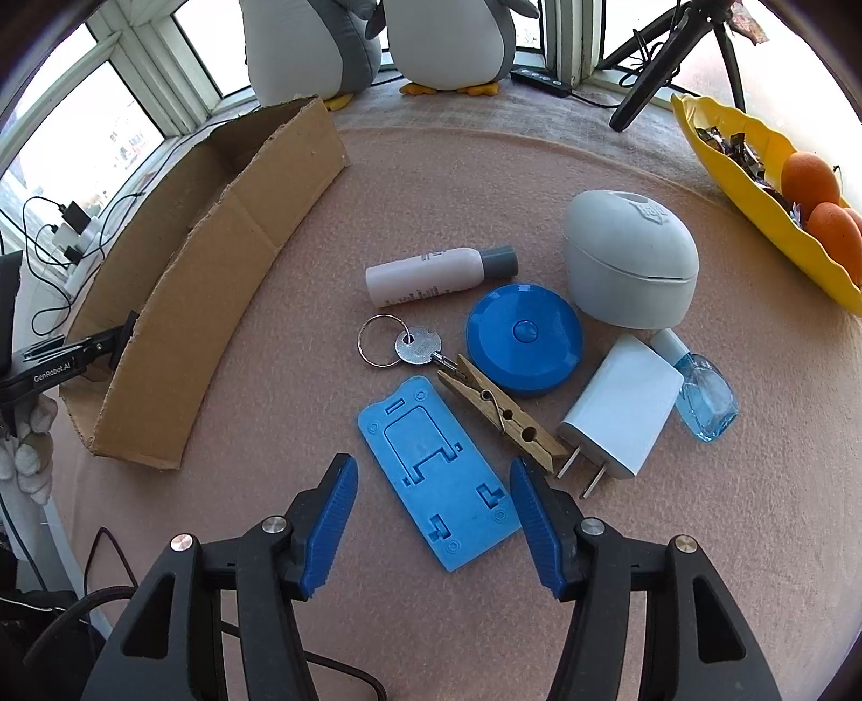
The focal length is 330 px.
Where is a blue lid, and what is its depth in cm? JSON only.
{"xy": [525, 339], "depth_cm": 13.0}
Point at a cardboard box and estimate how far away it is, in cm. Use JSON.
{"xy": [189, 261], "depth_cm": 12.4}
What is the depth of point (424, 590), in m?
0.115
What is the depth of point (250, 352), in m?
0.169
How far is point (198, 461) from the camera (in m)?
0.152
